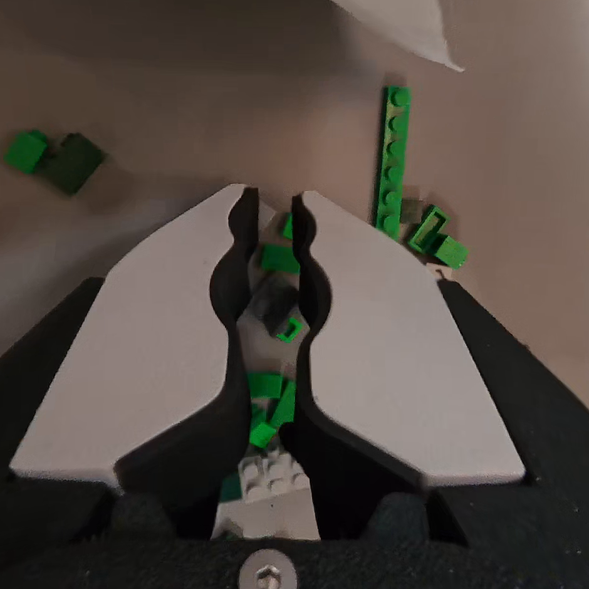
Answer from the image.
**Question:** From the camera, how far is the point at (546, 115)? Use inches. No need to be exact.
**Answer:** ~7 inches

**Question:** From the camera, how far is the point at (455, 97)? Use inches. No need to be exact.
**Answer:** ~6 inches

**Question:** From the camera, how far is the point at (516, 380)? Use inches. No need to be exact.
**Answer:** ~3 inches

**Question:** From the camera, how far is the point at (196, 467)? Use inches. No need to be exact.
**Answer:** ~3 inches

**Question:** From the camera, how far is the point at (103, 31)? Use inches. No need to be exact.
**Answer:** ~5 inches

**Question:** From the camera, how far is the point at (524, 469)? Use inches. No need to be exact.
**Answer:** ~3 inches

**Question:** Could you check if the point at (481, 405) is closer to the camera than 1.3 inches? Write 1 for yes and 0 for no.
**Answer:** 0

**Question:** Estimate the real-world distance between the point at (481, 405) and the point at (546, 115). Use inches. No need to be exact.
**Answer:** ~5 inches

